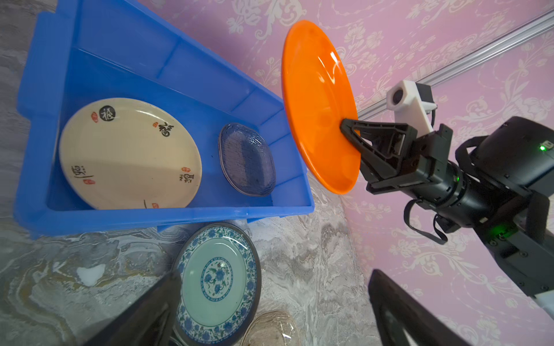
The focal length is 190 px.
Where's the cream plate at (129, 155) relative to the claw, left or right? Left.
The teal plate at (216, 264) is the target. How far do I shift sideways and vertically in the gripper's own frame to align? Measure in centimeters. Left 8.7 cm, down 16.2 cm.
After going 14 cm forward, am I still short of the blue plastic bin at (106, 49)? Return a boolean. True
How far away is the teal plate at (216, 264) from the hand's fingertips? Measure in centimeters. Roughly 23.0 cm.
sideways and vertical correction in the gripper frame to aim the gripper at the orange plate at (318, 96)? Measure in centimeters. Right 4.5 cm, up 6.1 cm.
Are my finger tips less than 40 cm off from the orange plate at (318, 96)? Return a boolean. True
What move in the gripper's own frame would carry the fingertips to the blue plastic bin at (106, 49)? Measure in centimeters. Left 22.0 cm, up 10.6 cm, forward 23.1 cm.
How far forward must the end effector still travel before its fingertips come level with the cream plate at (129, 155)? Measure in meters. Roughly 0.163 m.
